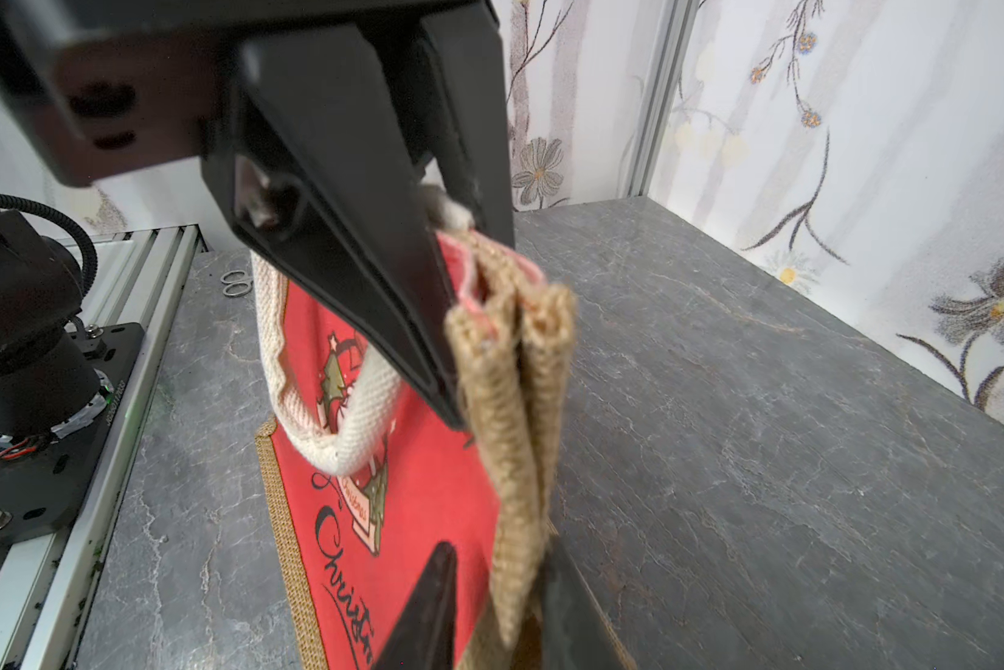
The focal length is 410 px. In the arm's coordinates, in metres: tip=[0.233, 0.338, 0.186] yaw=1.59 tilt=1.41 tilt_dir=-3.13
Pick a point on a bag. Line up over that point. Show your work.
Bag: pixel (366, 537)
Where the gripper would land: (494, 568)
Offset right in the image ≈ -0.047 m
Offset up in the image ≈ 0.040 m
Image right, in the arm's axes = (cos(yaw), sin(yaw)) = (cos(1.59), sin(1.59)) = (-0.019, 1.000)
Image up, in the arm's axes = (-sin(yaw), cos(yaw)) = (-1.000, -0.019)
Move = offset right × image right + offset up × image up = -0.047 × (-0.019, 1.000) + 0.040 × (-1.000, -0.019) = (-0.039, -0.048) m
Target = tip + move = (0.233, 0.338) + (-0.039, -0.048) = (0.194, 0.290) m
Distance to move = √((-0.039)² + (-0.048)²) = 0.062 m
Lined up already (within 0.02 m)? 0.062 ≥ 0.02, so no
